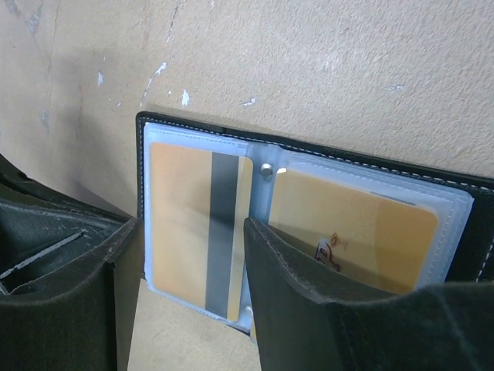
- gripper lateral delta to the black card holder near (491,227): right 8.9 centimeters
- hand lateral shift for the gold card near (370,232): right 6.2 centimeters
